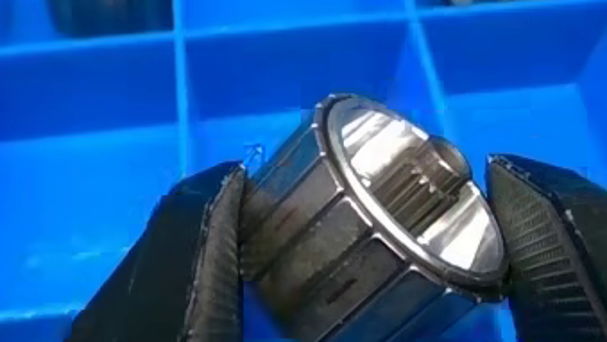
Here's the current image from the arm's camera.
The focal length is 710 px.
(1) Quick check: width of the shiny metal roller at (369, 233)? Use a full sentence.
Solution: To grasp the shiny metal roller at (369, 233), the gripper must open about 0.037 meters.
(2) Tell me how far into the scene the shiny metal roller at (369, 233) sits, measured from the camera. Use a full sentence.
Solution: As far as I can tell, the shiny metal roller at (369, 233) is 0.092 meters from the camera.
